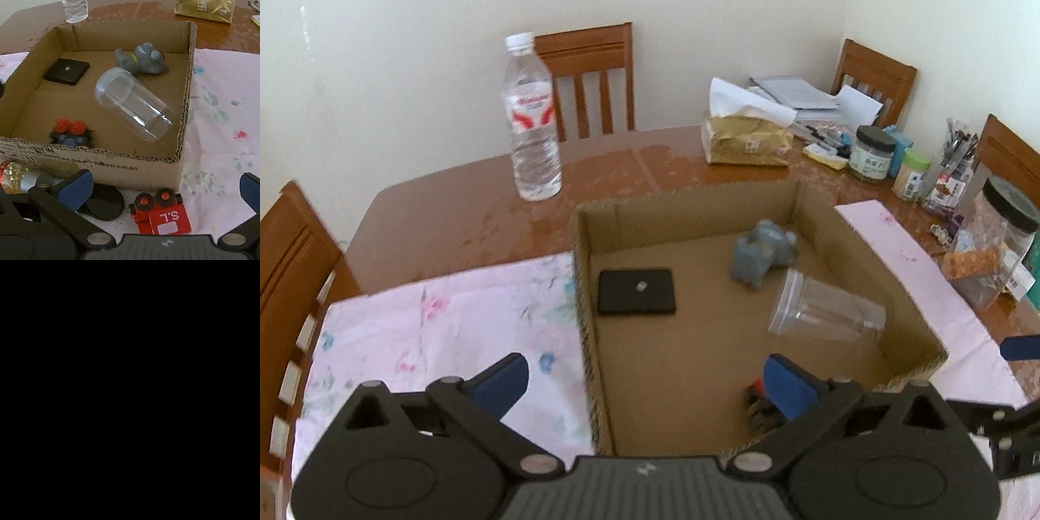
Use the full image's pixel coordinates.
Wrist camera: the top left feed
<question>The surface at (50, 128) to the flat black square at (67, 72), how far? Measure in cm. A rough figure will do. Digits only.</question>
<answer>11</answer>
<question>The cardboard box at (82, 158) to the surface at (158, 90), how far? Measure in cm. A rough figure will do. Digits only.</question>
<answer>16</answer>
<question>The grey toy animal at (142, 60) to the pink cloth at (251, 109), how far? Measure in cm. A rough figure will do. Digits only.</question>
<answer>17</answer>
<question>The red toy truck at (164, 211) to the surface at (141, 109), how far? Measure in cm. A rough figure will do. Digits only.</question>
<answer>11</answer>
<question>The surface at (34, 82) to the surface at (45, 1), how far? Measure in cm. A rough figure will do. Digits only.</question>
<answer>124</answer>
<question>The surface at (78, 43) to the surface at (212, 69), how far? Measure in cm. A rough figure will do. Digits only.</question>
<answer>24</answer>
